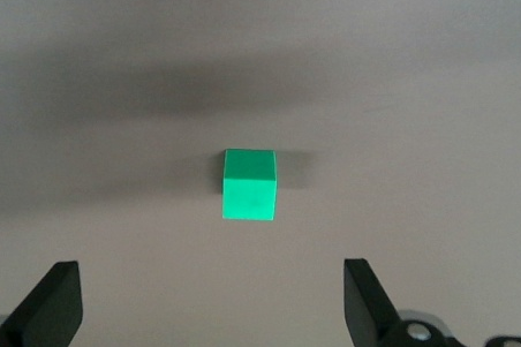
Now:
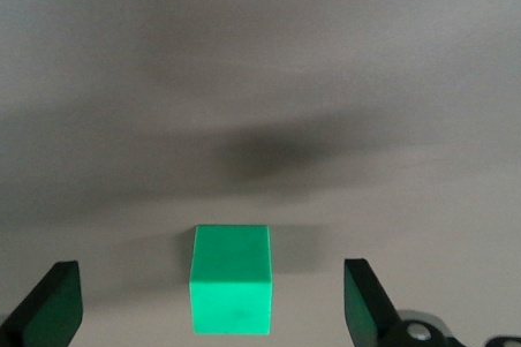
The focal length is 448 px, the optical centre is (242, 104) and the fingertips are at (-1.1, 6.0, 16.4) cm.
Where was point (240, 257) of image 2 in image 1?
[255, 166]
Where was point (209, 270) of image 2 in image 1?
[235, 172]
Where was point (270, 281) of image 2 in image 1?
[275, 180]
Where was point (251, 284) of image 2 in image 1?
[263, 181]
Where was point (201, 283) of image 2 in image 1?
[230, 179]
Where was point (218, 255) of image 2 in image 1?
[240, 165]
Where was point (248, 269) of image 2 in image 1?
[261, 172]
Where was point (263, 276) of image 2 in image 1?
[271, 176]
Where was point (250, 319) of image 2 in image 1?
[261, 208]
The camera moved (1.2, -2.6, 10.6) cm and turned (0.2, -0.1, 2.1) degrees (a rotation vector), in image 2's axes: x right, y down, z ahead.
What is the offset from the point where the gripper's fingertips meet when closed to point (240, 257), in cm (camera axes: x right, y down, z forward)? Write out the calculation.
Same point in image 1: (255, 166)
Lens distortion: small
Without the rotation = (255, 166) rotated by (-0.2, 0.1, -2.1) degrees = (258, 167)
Disparity in y = 167 - 257 = -90 px
Pixels from centre = 167 - 104 = 63 px
Depth = (focal length * move down - pixels from centre * move ahead) / disparity = (448 * (-2.6) - 63 * 10.6) / (-90) = (-1164.8 - 667.8) / (-90) = -1832.6 / (-90) = 20.4 cm
Right of the camera = (x - centre x) * depth / focal length = (240 - 242) * 20.4 / 448 = -0.1 cm
Down from the camera = (y - centre y) * depth / focal length = (257 - 104) * 20.4 / 448 = 7.0 cm
From the fingertips = (right, down, depth) - fingertips = (-0.1, 7.0, 20.4) - (-1.1, 6.0, 16.4) = (1.0, 1.0, 4.0) cm
Between the fingers? no
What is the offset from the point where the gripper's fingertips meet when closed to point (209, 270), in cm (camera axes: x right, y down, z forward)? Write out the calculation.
Same point in image 1: (235, 172)
Lens distortion: small
Without the rotation = (235, 172) rotated by (-0.2, 0.1, -2.1) degrees = (238, 174)
Disparity in y = 174 - 270 = -96 px
Pixels from centre = 174 - 104 = 70 px
Depth = (focal length * move down - pixels from centre * move ahead) / disparity = (448 * (-2.6) - 70 * 10.6) / (-96) = (-1164.8 - 742) / (-96) = -1906.8 / (-96) = 19.9 cm
Right of the camera = (x - centre x) * depth / focal length = (209 - 242) * 19.9 / 448 = -1.5 cm
Down from the camera = (y - centre y) * depth / focal length = (270 - 104) * 19.9 / 448 = 7.4 cm
From the fingertips = (right, down, depth) - fingertips = (-1.5, 7.4, 19.9) - (-1.1, 6.0, 16.4) = (-0.4, 1.4, 3.5) cm
Between the fingers? no
